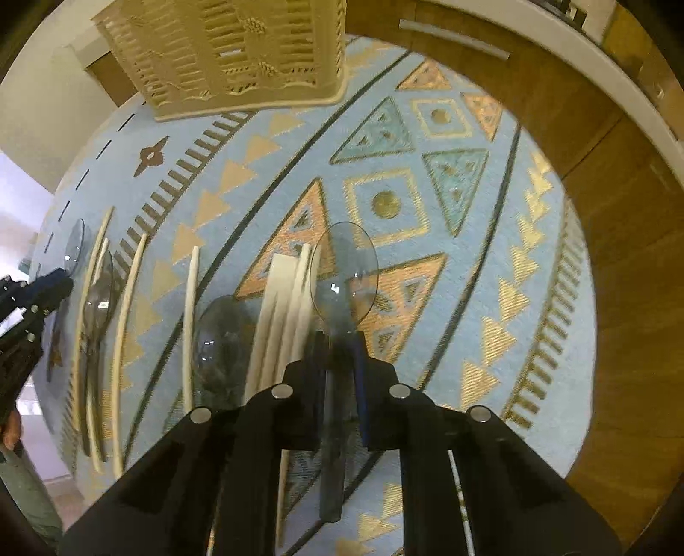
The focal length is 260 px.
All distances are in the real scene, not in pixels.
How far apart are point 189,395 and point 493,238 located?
0.21 metres

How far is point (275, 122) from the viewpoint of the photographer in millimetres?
168

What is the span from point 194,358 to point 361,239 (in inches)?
4.64

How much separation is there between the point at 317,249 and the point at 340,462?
120 millimetres

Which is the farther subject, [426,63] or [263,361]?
[426,63]

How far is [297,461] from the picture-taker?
4.61 inches

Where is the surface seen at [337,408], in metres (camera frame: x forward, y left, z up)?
(0.125, 0.001, -0.068)

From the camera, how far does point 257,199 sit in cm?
15.2

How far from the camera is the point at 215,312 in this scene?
5.32 inches

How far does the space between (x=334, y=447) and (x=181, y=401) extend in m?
0.09

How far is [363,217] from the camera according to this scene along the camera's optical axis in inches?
5.86

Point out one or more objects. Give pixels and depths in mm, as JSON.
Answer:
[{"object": "chopsticks", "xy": [280, 312], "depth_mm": 135}, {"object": "spoon", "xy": [222, 342], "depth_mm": 131}]

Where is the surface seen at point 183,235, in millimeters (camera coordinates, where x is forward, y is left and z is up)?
(147, 102, 28)

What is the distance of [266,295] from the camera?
137 mm

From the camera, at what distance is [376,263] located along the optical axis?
142 mm

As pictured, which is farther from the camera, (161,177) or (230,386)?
(161,177)

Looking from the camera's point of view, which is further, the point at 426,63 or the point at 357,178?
the point at 426,63

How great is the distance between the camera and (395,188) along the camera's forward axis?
0.504ft
